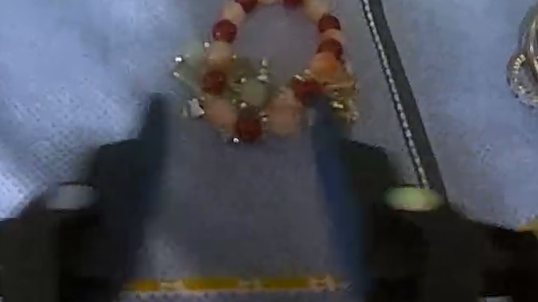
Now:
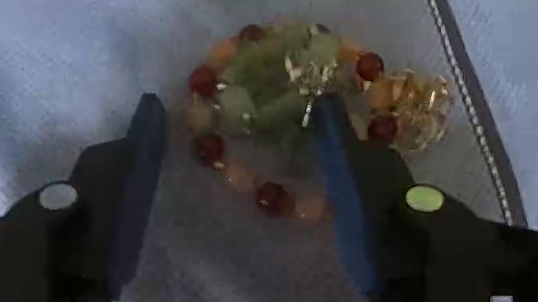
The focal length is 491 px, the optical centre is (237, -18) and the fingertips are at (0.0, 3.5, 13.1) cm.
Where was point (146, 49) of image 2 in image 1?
[119, 47]
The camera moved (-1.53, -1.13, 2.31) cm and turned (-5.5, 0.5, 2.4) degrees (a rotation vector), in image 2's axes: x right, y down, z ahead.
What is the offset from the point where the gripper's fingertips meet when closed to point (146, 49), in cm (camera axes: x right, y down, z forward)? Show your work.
Match in image 1: (119, 47)
Lens distortion: small
Corrected for the turn = (119, 47) rotated by (5.5, -0.5, -2.4) degrees = (117, 5)
Shift in y = 5 − 49 = -44 px
Pixels from centre = 5 − (-18) = 23 px
Depth = (focal length × move down − pixels from centre × move ahead) ÷ shift = (491 × (-1.13) − 23 × 2.31) ÷ (-44) = (-554.83 − 53.13) ÷ (-44) = -607.96 ÷ (-44) = 13.8 cm
Right of the camera = (x − centre x) × depth ÷ focal length = (146 − 237) × 13.8 ÷ 491 = -2.6 cm
Down from the camera = (y − centre y) × depth ÷ focal length = (49 − (-18)) × 13.8 ÷ 491 = 1.9 cm
From the fingertips = (right, down, depth) − fingertips = (-2.6, 1.9, 13.8) − (0.0, 3.5, 13.1) = (-2.6, -1.6, 0.7) cm
Would the fingertips close on that exact spot? maybe
